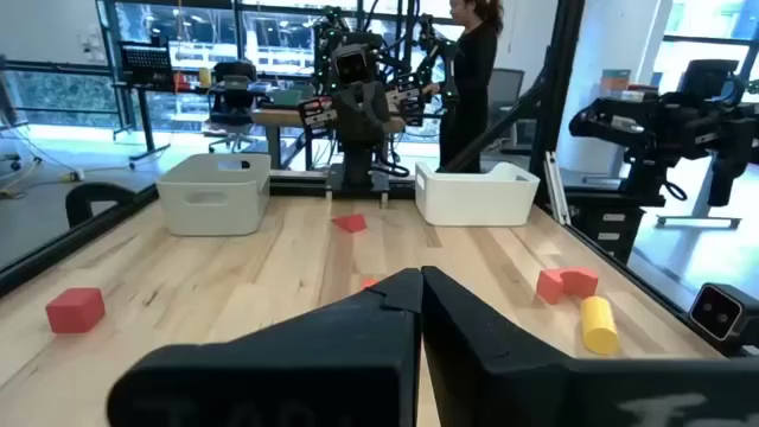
- If the arm must stay on the far side of the orange block at column 562, row 282 from the red block at column 75, row 310, which side of the orange block at column 562, row 282 should it be on, right or left?
= right
- As the camera sees it, on which side, left or right, is the orange block at column 562, row 282 free to be touched without a sideways swipe also catching the red block at column 75, row 310?
= right
